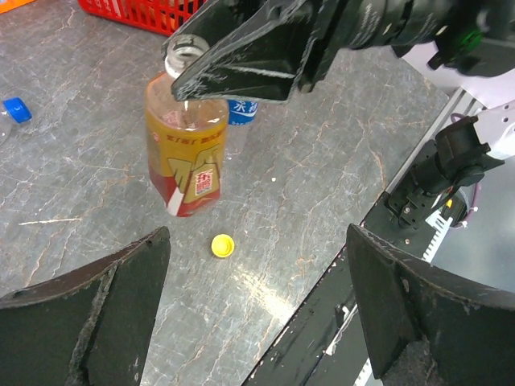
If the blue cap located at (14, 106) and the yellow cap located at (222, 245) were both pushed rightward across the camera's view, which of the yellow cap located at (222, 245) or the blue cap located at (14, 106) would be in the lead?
the yellow cap

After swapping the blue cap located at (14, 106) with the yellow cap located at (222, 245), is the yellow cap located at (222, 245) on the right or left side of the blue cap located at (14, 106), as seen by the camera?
left

